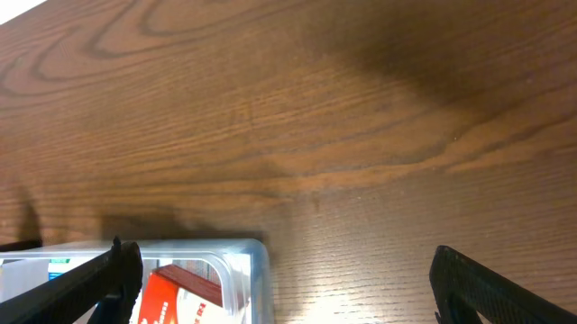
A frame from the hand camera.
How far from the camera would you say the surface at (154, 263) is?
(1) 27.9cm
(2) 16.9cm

1

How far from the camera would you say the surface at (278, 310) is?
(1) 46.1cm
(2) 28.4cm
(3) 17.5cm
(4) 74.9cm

2

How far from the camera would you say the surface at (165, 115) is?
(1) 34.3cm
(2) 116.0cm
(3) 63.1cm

1

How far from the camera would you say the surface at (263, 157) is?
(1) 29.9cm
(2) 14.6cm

1

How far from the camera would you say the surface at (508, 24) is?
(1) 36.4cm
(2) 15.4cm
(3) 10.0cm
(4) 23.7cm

4

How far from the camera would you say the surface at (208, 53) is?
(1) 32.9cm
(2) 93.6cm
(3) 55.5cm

1

